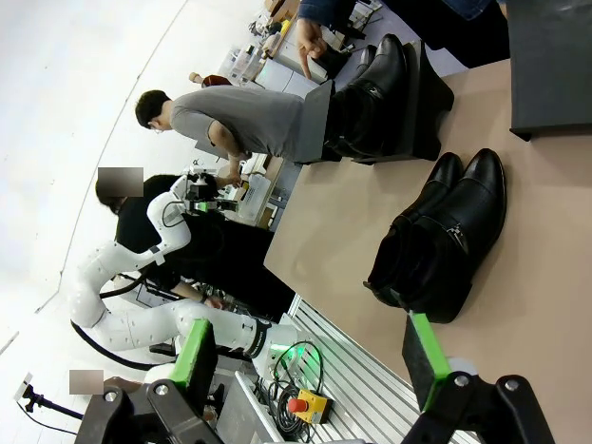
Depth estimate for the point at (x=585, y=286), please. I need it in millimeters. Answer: about 281 millimeters
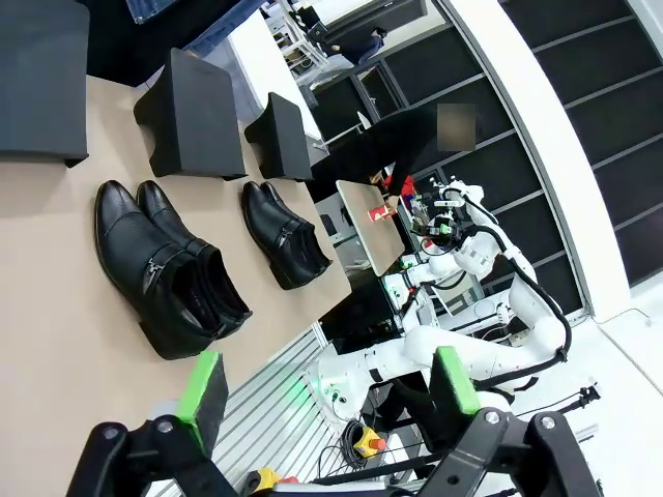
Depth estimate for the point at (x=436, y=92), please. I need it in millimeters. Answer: about 4481 millimeters
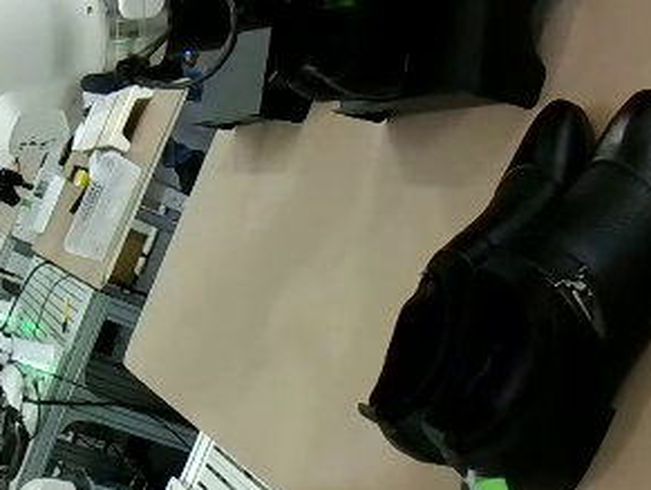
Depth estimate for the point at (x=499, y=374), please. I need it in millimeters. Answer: about 461 millimeters
